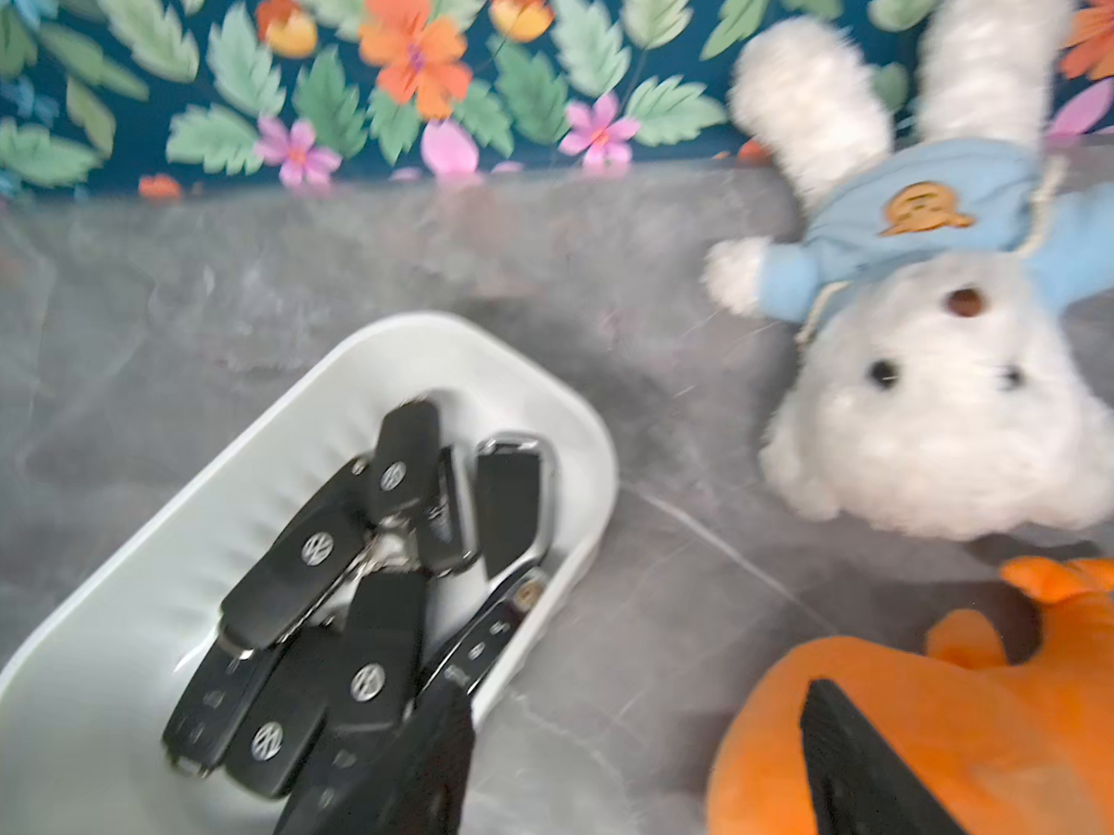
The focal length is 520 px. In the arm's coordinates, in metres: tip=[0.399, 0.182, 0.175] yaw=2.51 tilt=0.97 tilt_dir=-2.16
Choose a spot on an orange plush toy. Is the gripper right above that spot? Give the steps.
Orange plush toy: pixel (981, 733)
Spot straight below the gripper: (639, 720)
Gap right in the picture ≈ 0.110 m
Gap up in the picture ≈ -0.003 m
Picture right, in the arm's axes = (cos(yaw), sin(yaw)) = (cos(2.51), sin(2.51)) = (-0.807, 0.590)
Picture up, in the arm's axes = (-sin(yaw), cos(yaw)) = (-0.590, -0.807)
Move = gap right * picture right + gap up * picture up = 0.110 * (-0.807, 0.590) + (-0.003) * (-0.590, -0.807) = (-0.087, 0.067) m
Goal = tip + move = (0.399, 0.182) + (-0.087, 0.067) = (0.312, 0.249) m
Length of the move = sqrt((-0.087)^2 + 0.067^2) = 0.110 m
Lined up (within 0.02 m)? 0.110 >= 0.02, so no
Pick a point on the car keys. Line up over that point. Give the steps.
Car keys: pixel (379, 630)
Spot straight below the gripper: (639, 720)
Gap right in the picture ≈ -0.119 m
Gap up in the picture ≈ 0.032 m
Picture right, in the arm's axes = (cos(yaw), sin(yaw)) = (cos(2.51), sin(2.51)) = (-0.807, 0.590)
Picture up, in the arm's axes = (-sin(yaw), cos(yaw)) = (-0.590, -0.807)
Move = gap right * picture right + gap up * picture up = -0.119 * (-0.807, 0.590) + 0.032 * (-0.590, -0.807) = (0.077, -0.096) m
Goal = tip + move = (0.399, 0.182) + (0.077, -0.096) = (0.476, 0.086) m
Length of the move = sqrt(0.077^2 + (-0.096)^2) = 0.123 m
Lined up to begin with (within 0.02 m)? 0.123 >= 0.02, so no
